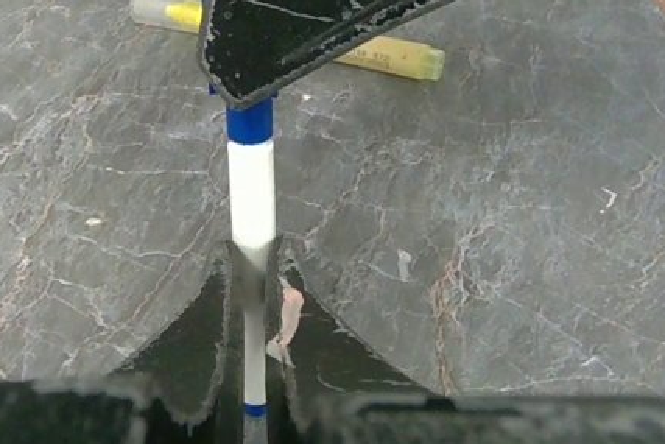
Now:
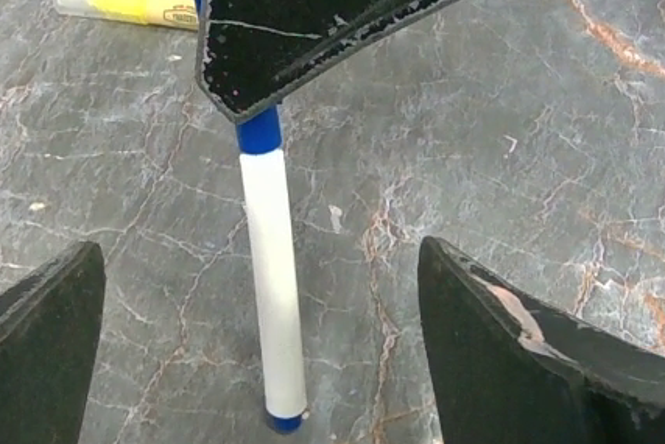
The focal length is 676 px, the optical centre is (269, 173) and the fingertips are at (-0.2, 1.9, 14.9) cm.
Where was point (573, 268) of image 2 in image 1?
out of view
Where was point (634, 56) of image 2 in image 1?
out of view
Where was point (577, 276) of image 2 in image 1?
out of view
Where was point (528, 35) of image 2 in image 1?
[638, 75]
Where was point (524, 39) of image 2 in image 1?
[632, 80]
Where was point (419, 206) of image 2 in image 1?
[498, 260]
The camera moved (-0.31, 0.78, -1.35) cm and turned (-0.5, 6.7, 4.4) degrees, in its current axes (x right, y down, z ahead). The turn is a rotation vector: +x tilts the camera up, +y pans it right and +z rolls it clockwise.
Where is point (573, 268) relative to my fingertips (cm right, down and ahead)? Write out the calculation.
In image 1: out of view, so can't triangulate
Estimated depth: about 18.3 cm
Right of the camera = (x - centre x) * depth / focal length = (573 - 269) * 18.3 / 676 = 8.2 cm
Down from the camera = (y - centre y) * depth / focal length = (268 - 173) * 18.3 / 676 = 2.6 cm
From the fingertips = (right, down, depth) - fingertips = (8.2, 2.6, 18.3) - (-0.2, 1.9, 14.9) = (8.4, 0.7, 3.4) cm
Would closing now pinch that exact spot? no
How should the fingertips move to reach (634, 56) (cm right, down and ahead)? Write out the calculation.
In image 1: out of view, so can't triangulate
Estimated depth: about 22.1 cm
Right of the camera: about 12.1 cm
Down from the camera: about -3.8 cm
From the fingertips = (right, down, depth) - fingertips = (12.1, -3.8, 22.1) - (-0.2, 1.9, 14.9) = (12.3, -5.7, 7.2) cm
Would closing now pinch that exact spot? no
